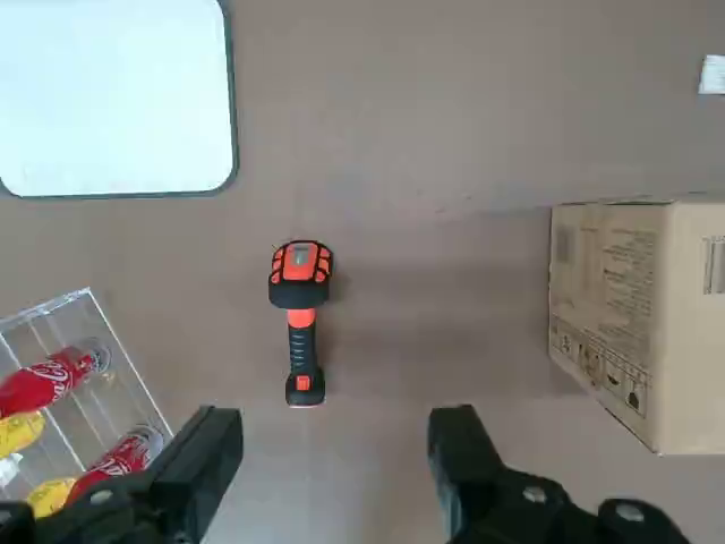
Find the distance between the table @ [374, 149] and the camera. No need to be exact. Approximately 54 cm.
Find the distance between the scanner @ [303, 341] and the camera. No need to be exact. Approximately 51 cm.
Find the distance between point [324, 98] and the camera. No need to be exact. Approximately 53 cm.
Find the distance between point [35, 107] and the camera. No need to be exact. Approximately 54 cm.
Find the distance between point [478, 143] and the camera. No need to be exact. Approximately 54 cm.
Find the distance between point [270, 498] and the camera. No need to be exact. Approximately 63 cm.
